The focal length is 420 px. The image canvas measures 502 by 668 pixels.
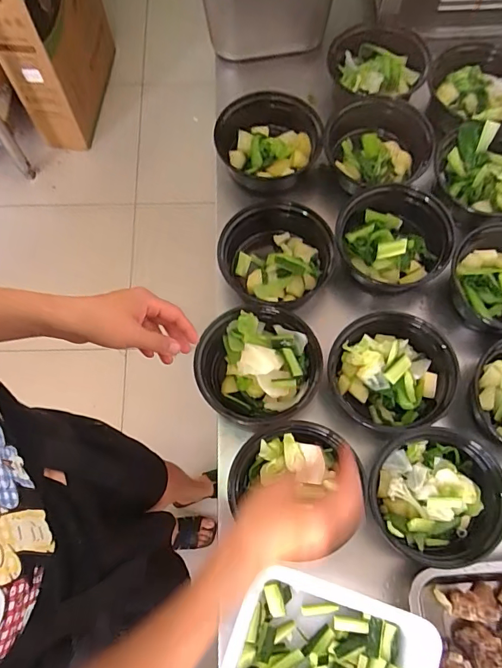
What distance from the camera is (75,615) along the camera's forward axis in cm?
33.3

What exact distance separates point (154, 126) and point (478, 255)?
166.8 centimetres

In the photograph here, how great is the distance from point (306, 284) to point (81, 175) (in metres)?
1.511

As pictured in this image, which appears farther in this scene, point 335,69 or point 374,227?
point 335,69

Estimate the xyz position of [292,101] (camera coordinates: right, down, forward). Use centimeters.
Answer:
(6.7, -35.4, 74.9)

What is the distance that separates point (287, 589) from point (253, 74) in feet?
2.921

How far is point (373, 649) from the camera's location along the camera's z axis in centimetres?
40.3

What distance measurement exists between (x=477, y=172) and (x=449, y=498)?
0.517 metres

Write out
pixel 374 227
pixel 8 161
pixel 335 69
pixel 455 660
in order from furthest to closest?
1. pixel 8 161
2. pixel 335 69
3. pixel 374 227
4. pixel 455 660

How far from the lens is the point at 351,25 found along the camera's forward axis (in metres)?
0.837

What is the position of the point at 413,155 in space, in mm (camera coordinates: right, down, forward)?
(259, -269, 727)

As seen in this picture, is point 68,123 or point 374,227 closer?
point 374,227

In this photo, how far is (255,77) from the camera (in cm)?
89.0

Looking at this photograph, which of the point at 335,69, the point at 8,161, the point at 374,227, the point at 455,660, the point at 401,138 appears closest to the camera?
the point at 455,660

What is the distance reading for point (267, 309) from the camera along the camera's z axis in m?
0.589

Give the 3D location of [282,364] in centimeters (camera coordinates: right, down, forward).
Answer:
(4.4, 5.0, 57.3)

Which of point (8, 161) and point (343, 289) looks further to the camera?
point (8, 161)

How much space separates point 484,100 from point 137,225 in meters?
1.339

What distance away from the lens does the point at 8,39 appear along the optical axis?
5.133 feet

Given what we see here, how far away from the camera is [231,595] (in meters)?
0.299

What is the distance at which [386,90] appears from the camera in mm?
782

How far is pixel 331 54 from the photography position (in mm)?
803

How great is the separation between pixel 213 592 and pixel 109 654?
88 millimetres
